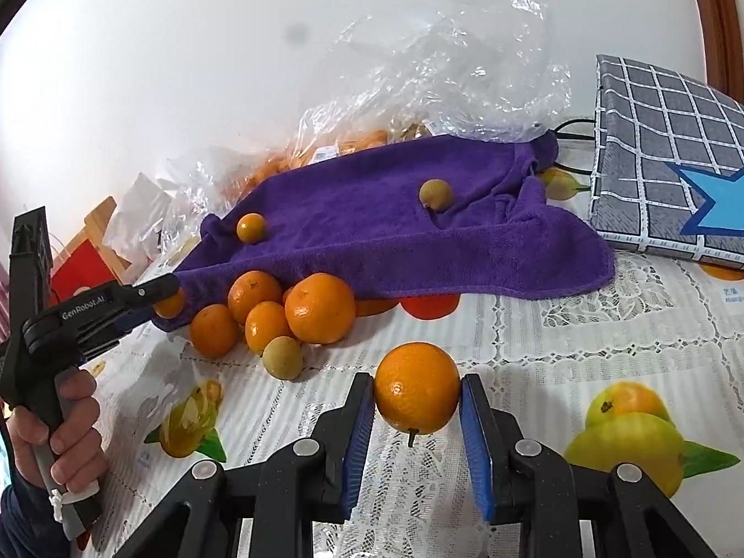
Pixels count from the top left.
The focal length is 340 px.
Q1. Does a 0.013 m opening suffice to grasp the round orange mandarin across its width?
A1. no

